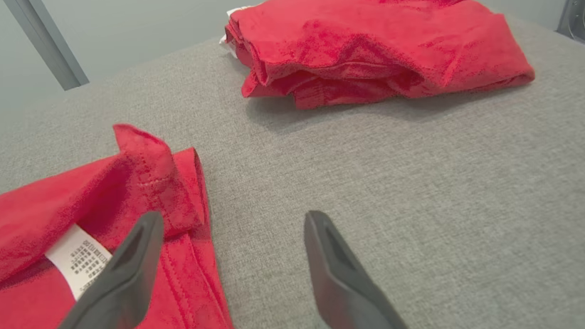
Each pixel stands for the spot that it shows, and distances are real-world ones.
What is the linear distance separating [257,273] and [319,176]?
6.2cm

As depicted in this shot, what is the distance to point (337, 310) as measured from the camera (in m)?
0.082

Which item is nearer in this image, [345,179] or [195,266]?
[195,266]

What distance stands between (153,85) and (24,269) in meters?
0.199

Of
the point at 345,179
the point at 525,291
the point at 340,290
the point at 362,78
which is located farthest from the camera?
the point at 362,78

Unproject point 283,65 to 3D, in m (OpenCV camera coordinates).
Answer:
(-0.005, -0.051, 0.188)

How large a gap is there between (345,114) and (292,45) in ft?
0.179

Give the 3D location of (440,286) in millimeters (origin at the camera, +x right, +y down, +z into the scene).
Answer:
(55, 46, 141)

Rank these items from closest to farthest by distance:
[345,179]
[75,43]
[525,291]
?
[525,291] → [345,179] → [75,43]

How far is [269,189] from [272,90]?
0.204ft

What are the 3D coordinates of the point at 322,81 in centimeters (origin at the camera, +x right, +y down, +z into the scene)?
(1.6, -4.7, 21.3)

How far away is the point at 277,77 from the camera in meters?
0.199

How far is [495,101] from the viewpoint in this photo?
0.219 m

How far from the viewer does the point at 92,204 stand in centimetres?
14.6

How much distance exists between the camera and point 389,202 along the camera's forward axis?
0.562 ft

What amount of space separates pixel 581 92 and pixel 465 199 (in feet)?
0.362

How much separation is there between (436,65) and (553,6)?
79.1cm

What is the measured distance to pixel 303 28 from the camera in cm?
20.0

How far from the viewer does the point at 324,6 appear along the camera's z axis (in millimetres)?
231

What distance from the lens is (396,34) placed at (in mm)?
207

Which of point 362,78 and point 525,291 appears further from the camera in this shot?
point 362,78

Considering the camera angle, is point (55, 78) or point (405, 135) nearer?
point (405, 135)

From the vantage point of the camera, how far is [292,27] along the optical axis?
202 mm
